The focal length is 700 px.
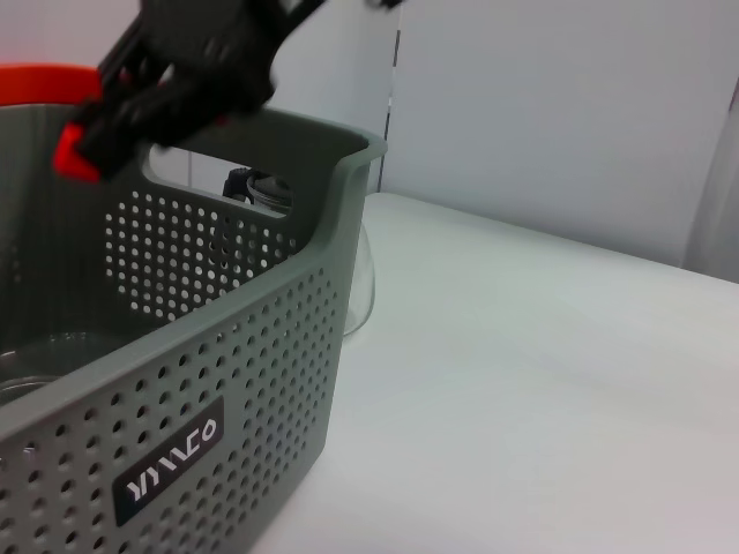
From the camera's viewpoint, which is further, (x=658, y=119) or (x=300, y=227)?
(x=658, y=119)

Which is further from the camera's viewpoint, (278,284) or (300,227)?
(300,227)

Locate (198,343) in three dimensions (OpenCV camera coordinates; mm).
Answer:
(-58, 22, 249)

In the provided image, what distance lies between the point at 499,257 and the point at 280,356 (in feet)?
1.640

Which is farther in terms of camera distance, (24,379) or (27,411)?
(24,379)

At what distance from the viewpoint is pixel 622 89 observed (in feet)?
2.652

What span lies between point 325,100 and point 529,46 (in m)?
0.257

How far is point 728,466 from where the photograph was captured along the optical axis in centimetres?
46.5

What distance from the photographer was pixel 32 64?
43.2 cm

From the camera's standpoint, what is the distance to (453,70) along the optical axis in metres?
0.874

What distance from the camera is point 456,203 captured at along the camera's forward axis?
93.2cm

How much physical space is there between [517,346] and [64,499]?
0.431 m

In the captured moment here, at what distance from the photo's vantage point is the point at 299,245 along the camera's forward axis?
0.421 m

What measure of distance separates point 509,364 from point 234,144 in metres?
0.277

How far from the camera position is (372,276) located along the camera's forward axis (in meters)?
0.668

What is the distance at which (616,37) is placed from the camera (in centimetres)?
79.3

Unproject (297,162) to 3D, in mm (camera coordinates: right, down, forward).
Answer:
(-37, -69, 406)
